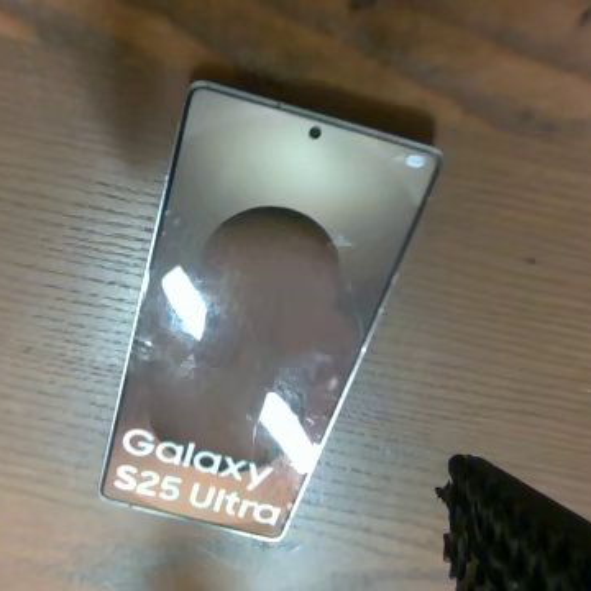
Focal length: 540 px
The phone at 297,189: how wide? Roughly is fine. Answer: 76 millimeters
